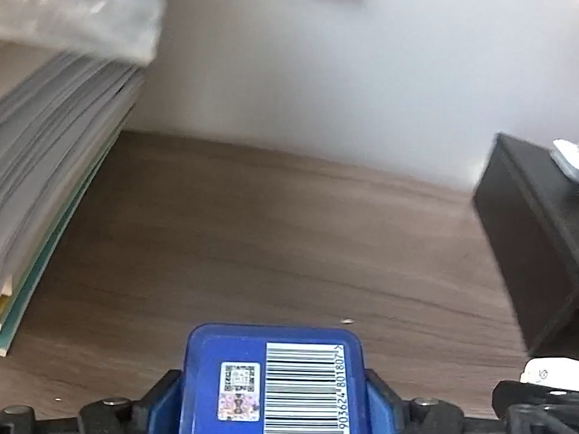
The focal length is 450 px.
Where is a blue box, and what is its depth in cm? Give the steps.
Pixel: (274, 425)
Opposite edges: (180, 421), (368, 420)
Apparent size = sqrt((368 - 180)^2 + (421 - 420)^2) = 188 px
Physical size: about 5.2 cm
Depth = focal length * physical size / apparent size = 450 * 5.2 / 188 = 12.4 cm
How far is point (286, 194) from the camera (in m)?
0.360
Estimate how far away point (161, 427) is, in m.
0.110
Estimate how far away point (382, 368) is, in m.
0.245
